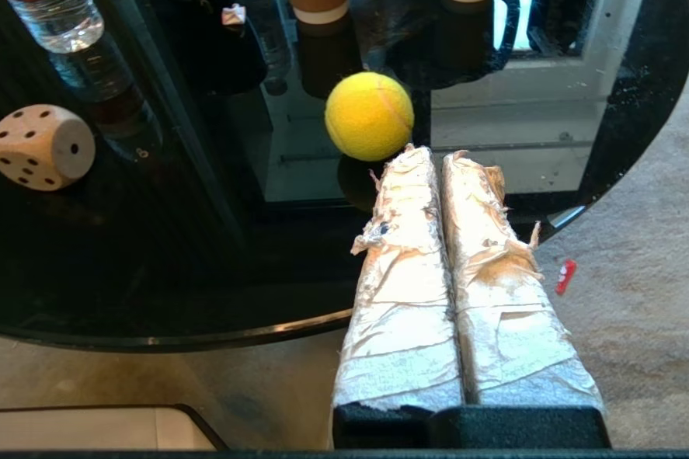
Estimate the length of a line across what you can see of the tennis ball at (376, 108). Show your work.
Physical size ≈ 6.7 cm
Opposite edges: (337, 148), (401, 84)
Size in pixels = sqrt((401 - 337)^2 + (148 - 84)^2) = 91 px
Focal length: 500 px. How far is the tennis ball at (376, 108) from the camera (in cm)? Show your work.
Depth = focal length * physical size / size in pixels = 500 * 6.7 / 91 = 36.8 cm
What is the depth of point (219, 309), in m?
0.322
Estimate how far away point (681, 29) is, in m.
0.494
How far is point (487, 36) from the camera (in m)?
0.502
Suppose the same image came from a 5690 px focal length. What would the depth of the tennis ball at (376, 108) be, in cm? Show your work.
Depth = focal length * physical size / size in pixels = 5690 * 6.7 / 91 = 418.9 cm
